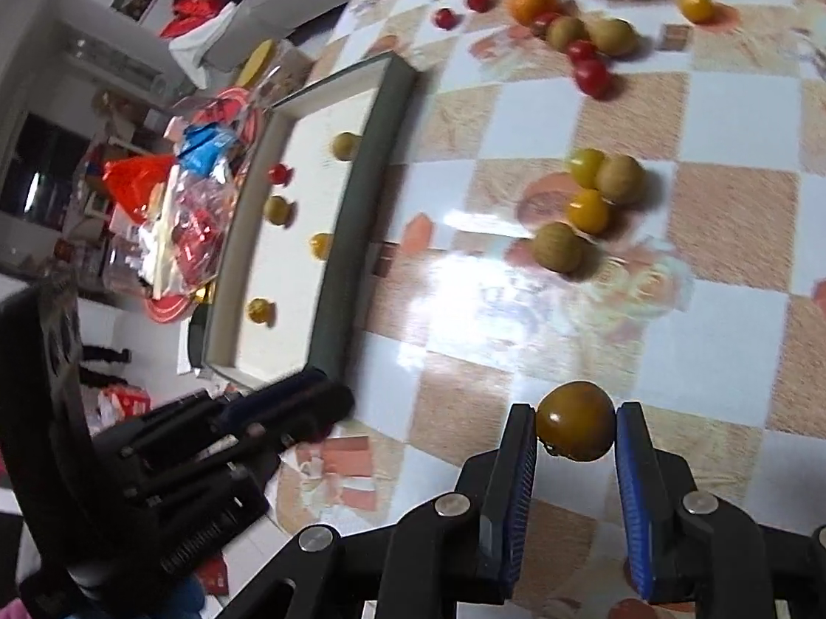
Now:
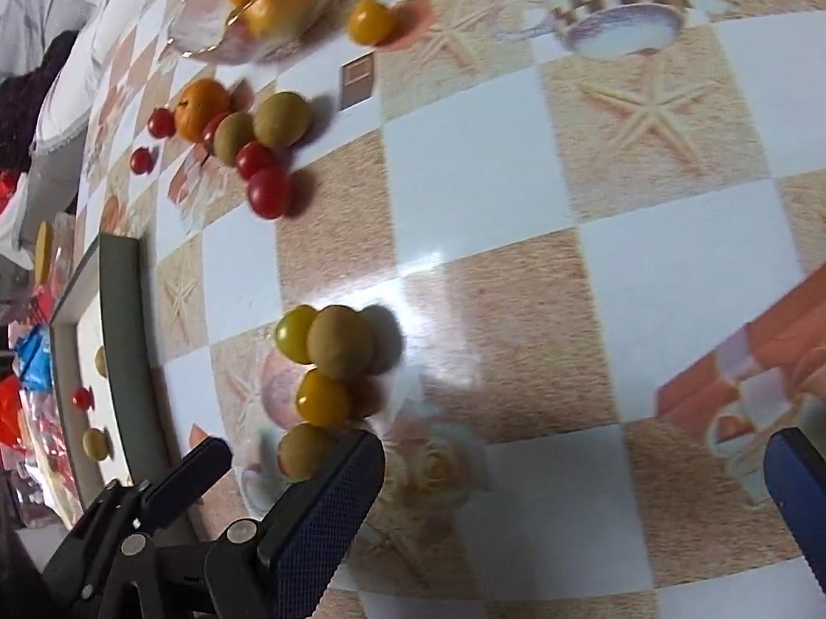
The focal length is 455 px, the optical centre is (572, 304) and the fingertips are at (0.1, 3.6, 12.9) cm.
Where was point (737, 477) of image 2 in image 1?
out of view
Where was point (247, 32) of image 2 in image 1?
out of view
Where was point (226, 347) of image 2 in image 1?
[495, 164]
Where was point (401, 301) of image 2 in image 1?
[671, 174]
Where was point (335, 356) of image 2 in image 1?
[621, 185]
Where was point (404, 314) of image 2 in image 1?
[670, 183]
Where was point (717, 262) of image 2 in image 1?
out of view
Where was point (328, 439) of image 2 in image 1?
[580, 240]
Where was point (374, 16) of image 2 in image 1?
[701, 3]
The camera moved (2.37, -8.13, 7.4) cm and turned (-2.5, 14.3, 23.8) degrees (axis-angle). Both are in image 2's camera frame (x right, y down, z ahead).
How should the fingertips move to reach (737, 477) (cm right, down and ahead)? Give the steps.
In image 1: out of view, so can't triangulate
Estimated depth: about 13.1 cm
Right of the camera: about 5.3 cm
Down from the camera: about 5.5 cm
From the fingertips = (right, down, depth) - fingertips = (5.3, 5.5, 13.1) - (0.1, 3.6, 12.9) = (5.2, 1.9, 0.2) cm
Is that point where the fingertips would close? no
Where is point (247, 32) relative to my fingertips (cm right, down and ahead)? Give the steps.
In image 1: out of view, so can't triangulate
Estimated depth: about 13.9 cm
Right of the camera: about -14.8 cm
Down from the camera: about -12.4 cm
From the fingertips = (right, down, depth) - fingertips = (-14.8, -12.4, 13.9) - (0.1, 3.6, 12.9) = (-14.9, -16.0, 1.0) cm
Is that point where the fingertips would close? no
